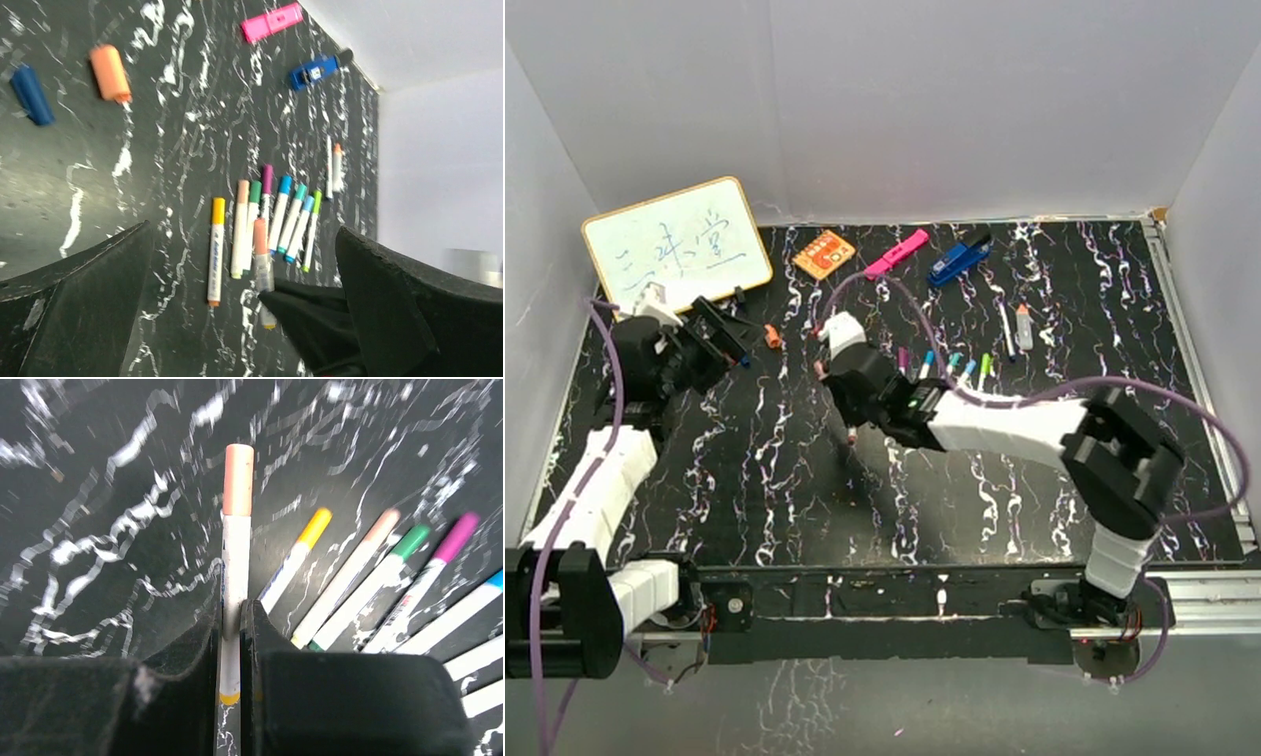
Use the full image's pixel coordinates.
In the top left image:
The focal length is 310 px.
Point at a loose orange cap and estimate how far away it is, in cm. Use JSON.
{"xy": [110, 71], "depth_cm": 25.3}
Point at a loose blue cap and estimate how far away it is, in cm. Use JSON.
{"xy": [31, 94], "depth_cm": 21.8}
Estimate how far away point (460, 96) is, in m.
0.779
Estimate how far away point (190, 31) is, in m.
0.347
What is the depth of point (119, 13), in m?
0.281
